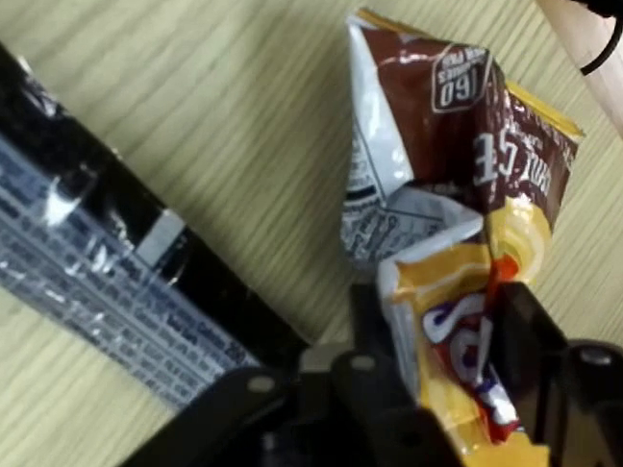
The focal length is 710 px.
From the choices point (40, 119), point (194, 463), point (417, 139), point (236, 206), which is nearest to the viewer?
point (194, 463)

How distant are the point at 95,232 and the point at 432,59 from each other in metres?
0.084

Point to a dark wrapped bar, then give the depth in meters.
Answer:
(9, 195), 0.140 meters

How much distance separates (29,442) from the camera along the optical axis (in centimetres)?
17.8

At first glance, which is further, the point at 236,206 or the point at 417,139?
the point at 236,206

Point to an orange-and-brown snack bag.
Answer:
[461, 175]

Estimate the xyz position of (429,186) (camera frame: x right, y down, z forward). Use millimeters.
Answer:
(28, -11, 166)

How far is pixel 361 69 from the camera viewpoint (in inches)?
6.38

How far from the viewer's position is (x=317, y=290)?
0.688 ft

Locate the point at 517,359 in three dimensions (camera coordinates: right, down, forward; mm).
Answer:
(45, 27, 152)

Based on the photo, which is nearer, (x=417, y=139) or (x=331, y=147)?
(x=417, y=139)

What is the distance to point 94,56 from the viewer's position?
0.514ft

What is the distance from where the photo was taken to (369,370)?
0.410 ft

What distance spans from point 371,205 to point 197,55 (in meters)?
0.055

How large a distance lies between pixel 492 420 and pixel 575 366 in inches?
1.68

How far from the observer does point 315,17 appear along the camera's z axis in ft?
0.595

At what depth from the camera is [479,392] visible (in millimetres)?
162

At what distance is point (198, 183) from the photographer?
0.587 feet
